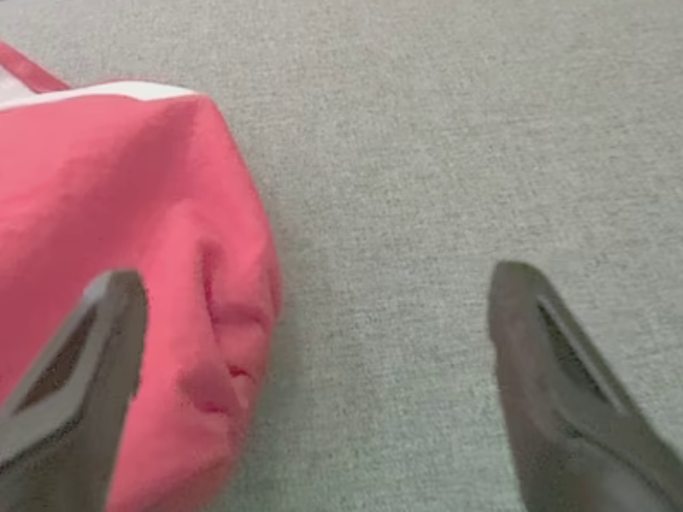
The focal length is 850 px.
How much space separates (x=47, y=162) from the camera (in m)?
0.20

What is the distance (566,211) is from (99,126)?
0.14m

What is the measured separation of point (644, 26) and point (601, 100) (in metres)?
0.06

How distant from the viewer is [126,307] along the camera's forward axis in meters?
0.10

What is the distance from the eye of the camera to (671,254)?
23.7cm

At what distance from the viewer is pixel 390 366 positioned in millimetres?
217

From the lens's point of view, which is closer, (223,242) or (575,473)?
(575,473)

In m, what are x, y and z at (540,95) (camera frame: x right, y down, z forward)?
(0.069, -0.056, 0.294)

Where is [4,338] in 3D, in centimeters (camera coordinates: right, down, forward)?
(-6.7, 1.6, 16.6)

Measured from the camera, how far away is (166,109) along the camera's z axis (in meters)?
0.22

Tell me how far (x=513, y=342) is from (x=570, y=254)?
151 mm

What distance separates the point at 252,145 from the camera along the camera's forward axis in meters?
0.28

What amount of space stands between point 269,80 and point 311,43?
0.101ft

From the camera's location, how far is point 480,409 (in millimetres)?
207

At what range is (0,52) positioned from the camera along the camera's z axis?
26.4 centimetres

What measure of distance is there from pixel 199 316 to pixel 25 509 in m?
0.10

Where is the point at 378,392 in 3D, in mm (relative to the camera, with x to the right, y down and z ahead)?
(9, 34, 212)

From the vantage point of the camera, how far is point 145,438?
15.5 cm

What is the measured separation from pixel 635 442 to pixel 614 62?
25.3 cm
